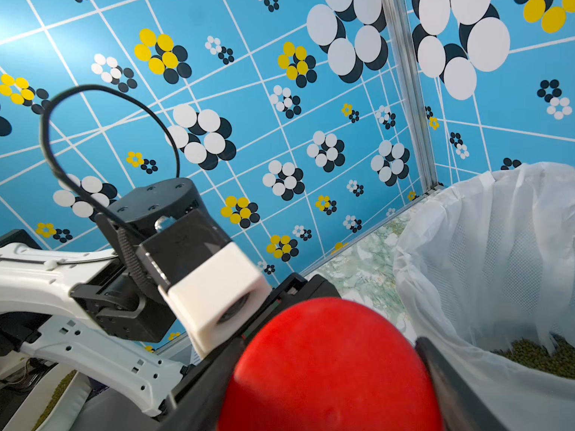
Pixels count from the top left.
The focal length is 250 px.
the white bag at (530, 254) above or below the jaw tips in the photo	above
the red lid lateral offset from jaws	right by 0.2 centimetres
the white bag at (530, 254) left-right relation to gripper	right
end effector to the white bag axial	20.7 centimetres
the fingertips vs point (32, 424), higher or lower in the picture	higher
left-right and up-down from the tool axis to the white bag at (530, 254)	right by 26.9 centimetres, down by 10.6 centimetres
